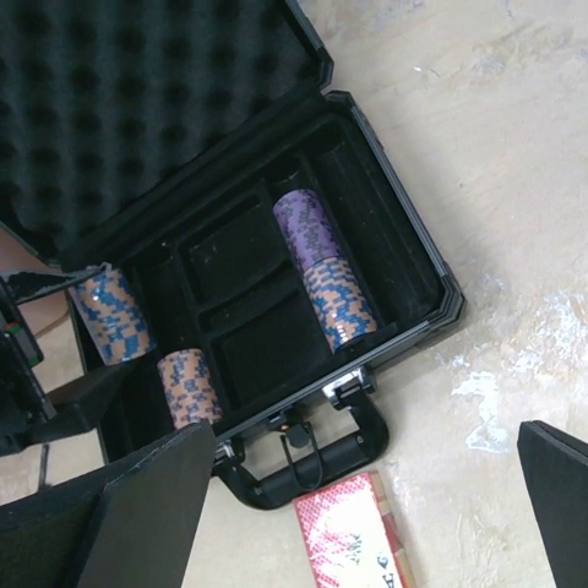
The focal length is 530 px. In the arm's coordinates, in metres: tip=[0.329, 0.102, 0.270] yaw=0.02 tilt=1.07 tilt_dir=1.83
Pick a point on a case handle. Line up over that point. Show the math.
Case handle: at (352, 452)
Where the gripper would land: (511, 445)
Offset right in the picture ≈ -0.111 m
Offset up in the picture ≈ -0.004 m
Picture right, in the arm's axes = (cos(yaw), sin(yaw)) = (cos(0.02), sin(0.02)) = (1.000, 0.020)
Picture up, in the arm's axes = (-sin(yaw), cos(yaw)) = (-0.020, 1.000)
Move = offset right * picture right + offset up * picture up = -0.111 * (1.000, 0.020) + (-0.004) * (-0.020, 1.000) = (-0.111, -0.006) m
Goal = tip + move = (0.329, 0.102) + (-0.111, -0.006) = (0.218, 0.096) m
Length of the move = sqrt((-0.111)^2 + (-0.006)^2) = 0.111 m
Lined up to begin with (within 0.02 m)? 0.111 >= 0.02, so no
